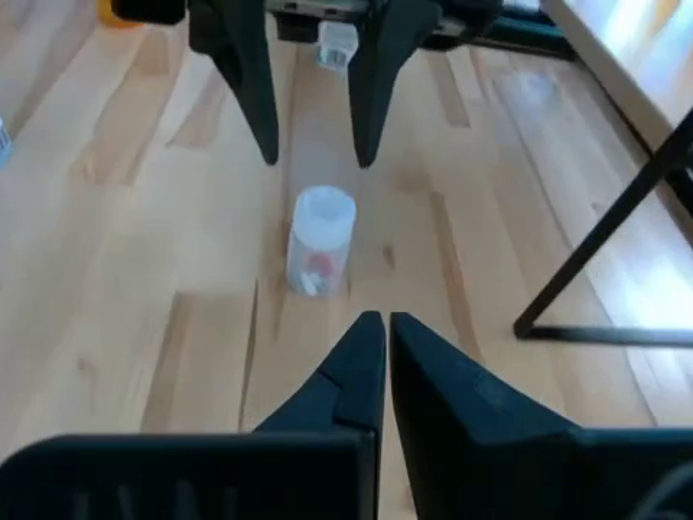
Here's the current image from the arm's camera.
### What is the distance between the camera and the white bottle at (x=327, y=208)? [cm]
About 24.3 cm.

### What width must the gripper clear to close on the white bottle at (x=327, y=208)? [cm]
About 3.1 cm.

